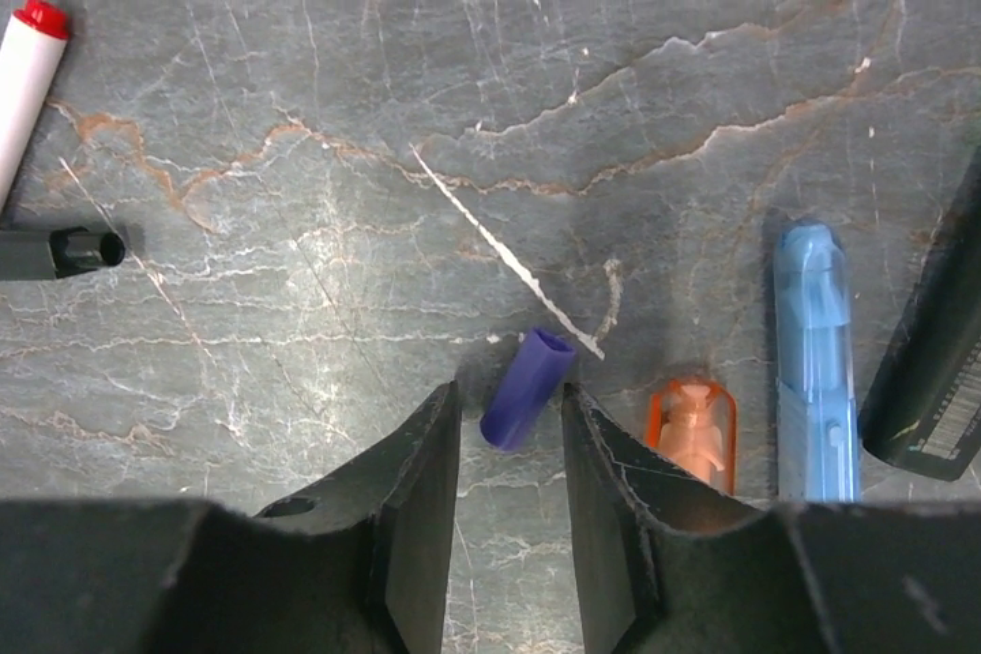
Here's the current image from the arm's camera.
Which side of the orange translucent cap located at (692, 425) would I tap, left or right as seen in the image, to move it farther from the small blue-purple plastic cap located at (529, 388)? left
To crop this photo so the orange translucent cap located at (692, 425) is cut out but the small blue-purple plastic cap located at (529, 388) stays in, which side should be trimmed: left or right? right
